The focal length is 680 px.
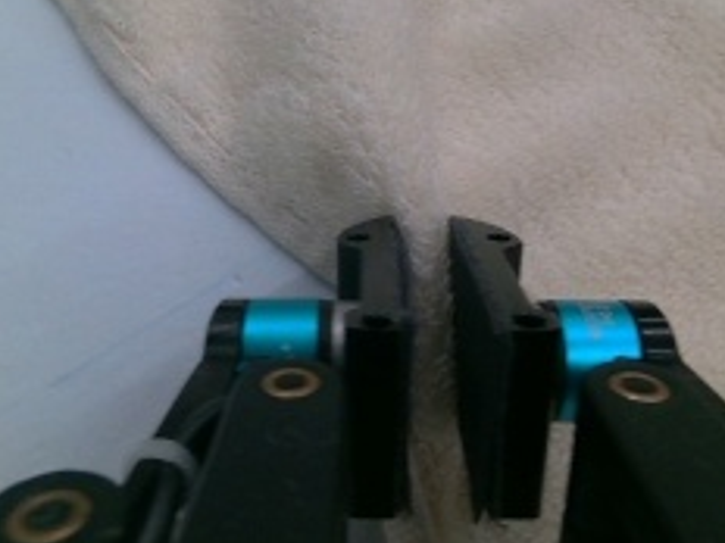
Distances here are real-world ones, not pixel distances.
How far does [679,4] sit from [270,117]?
107 millimetres

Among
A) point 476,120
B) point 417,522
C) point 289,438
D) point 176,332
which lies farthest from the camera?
point 476,120

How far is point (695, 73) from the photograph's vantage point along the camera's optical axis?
5.72 inches

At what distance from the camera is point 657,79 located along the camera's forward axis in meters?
0.143

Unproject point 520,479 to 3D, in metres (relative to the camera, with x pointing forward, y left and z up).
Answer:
(0.081, -0.019, -0.025)

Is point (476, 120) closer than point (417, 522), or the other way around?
point (417, 522)

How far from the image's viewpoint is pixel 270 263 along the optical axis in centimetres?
10.6

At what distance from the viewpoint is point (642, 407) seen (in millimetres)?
67

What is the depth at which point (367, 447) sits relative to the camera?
0.261ft

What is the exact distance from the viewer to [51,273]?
4.43 inches

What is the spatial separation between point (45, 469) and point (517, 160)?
9.2 cm

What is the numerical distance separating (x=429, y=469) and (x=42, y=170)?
0.284ft

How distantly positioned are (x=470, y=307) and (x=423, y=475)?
23mm

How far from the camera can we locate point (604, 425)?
6.6 centimetres

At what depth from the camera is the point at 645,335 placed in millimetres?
79

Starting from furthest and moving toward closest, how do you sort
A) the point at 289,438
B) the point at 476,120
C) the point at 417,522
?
1. the point at 476,120
2. the point at 417,522
3. the point at 289,438

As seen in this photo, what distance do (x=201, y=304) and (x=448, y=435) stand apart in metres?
0.046

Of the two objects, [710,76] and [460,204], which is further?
[710,76]

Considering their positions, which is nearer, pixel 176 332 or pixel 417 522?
pixel 417 522

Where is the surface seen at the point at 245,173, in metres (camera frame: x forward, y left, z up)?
(0.108, 0.019, 0.016)

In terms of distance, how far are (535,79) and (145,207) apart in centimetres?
8.2

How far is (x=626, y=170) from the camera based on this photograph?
4.93 inches

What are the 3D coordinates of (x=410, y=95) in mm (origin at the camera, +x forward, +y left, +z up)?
(128, -9, 34)
